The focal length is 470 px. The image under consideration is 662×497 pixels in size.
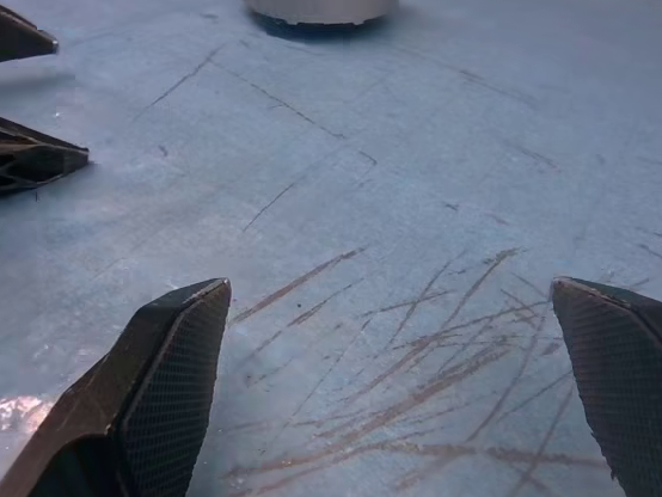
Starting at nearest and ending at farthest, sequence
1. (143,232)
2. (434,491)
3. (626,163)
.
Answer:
1. (434,491)
2. (143,232)
3. (626,163)

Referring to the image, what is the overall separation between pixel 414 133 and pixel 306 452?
0.138 metres

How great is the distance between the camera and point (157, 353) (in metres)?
0.071

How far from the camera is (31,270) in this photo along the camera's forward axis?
0.470ft

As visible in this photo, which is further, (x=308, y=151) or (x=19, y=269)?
(x=308, y=151)

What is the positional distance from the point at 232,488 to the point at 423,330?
0.201 feet

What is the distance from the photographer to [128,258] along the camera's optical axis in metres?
0.147

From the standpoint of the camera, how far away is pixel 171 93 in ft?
0.715

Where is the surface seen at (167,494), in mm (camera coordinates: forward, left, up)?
(72, 25, -37)

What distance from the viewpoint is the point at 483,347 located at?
126mm

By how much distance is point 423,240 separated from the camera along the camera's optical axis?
0.153 m

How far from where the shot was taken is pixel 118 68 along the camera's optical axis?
232 mm

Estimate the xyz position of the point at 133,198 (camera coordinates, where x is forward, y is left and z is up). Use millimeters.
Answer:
(166, 69, 17)

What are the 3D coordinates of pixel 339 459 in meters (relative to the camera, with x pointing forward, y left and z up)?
(0.106, -0.002, -0.047)

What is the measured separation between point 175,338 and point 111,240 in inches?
3.61

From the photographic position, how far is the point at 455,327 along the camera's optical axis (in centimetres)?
12.9

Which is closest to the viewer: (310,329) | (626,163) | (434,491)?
(434,491)

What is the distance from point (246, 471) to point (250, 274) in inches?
2.25

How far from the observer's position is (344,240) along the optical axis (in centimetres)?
15.3

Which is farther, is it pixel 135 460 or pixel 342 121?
pixel 342 121

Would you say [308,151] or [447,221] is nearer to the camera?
[447,221]

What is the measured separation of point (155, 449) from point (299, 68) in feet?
0.684
